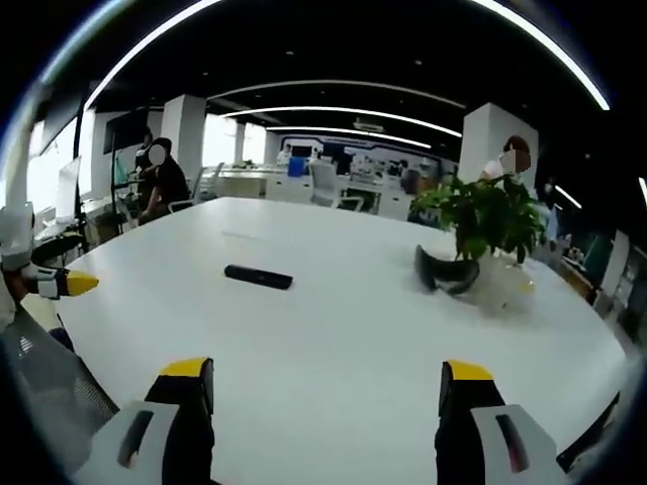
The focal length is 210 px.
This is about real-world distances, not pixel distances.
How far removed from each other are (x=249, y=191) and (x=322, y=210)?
2619 millimetres

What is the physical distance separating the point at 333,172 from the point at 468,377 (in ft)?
6.796

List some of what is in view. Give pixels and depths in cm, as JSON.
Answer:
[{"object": "counter", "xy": [384, 333], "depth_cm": 32.1}, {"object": "remote control", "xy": [258, 276], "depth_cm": 42.1}, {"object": "potted green plant", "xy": [485, 217], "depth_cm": 37.3}]

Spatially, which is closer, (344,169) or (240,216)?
(240,216)

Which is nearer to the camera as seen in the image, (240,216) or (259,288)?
(259,288)

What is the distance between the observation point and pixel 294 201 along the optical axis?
8.686ft

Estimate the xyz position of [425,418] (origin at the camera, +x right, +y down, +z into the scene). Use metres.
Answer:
(0.120, 0.191, 0.181)

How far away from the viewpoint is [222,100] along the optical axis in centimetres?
317.9

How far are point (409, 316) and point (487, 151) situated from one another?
2.818 meters

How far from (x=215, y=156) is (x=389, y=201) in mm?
3779

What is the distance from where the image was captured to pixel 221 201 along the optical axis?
1097 mm

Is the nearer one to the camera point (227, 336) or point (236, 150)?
point (227, 336)

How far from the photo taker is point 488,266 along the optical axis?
1.253 feet

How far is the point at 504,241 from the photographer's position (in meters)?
0.351

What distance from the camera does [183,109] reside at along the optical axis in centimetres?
242.6

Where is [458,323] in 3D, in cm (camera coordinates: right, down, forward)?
(26.3, 12.7, 34.8)

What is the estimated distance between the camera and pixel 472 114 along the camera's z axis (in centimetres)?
207.6

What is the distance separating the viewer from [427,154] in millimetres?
4205
